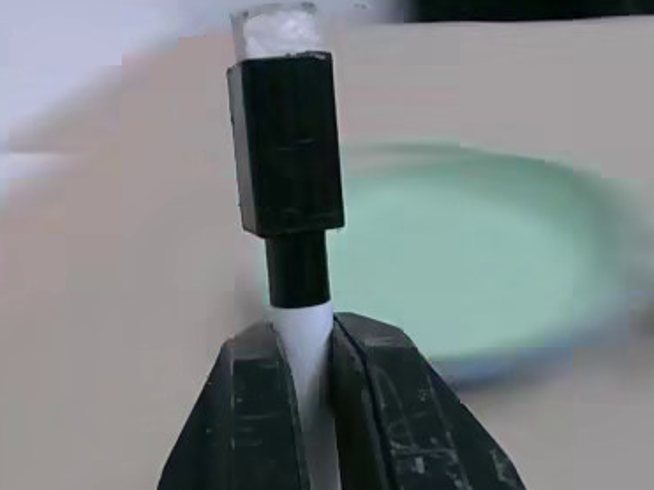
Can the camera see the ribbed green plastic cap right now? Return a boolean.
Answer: False
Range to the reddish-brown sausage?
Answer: This photo doesn't show any reddish-brown sausage.
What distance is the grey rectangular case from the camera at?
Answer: I don't see a grey rectangular case.
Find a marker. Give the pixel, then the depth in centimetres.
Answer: 286,166, 9 cm
